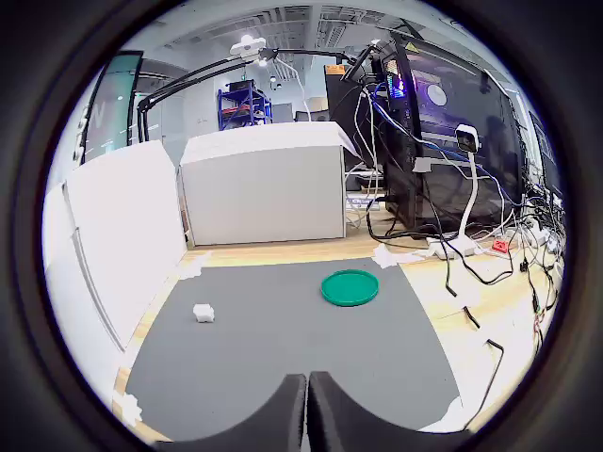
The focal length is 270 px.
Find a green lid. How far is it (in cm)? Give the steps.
Position in the image: (349, 287)
Endpoints: (321, 287), (378, 287)
Span in the image = 378 - 321 = 57 px
True span ≈ 8.4 cm
Depth = focal length * true span / span in the image = 270 * 8.4 / 57 = 39.8 cm
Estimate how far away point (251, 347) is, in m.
0.283
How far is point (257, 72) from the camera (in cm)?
497.5
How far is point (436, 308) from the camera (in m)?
0.309
